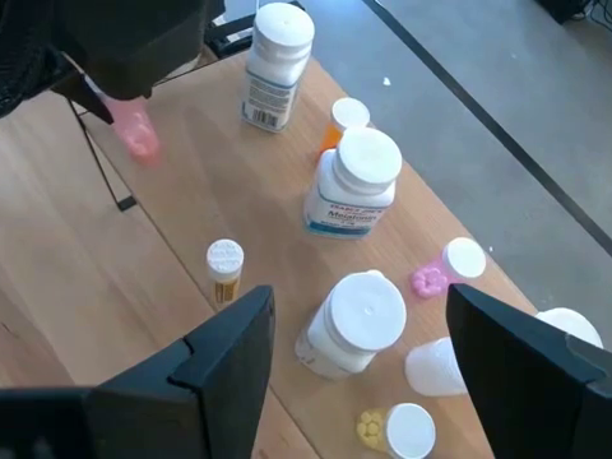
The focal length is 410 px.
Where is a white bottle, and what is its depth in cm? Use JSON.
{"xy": [284, 26], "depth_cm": 26.3}
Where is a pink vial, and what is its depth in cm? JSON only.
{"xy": [460, 263], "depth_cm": 25.5}
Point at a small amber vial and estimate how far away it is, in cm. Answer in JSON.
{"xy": [349, 110], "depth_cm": 28.4}
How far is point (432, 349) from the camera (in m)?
0.250
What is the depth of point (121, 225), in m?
0.422
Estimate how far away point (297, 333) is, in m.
0.274
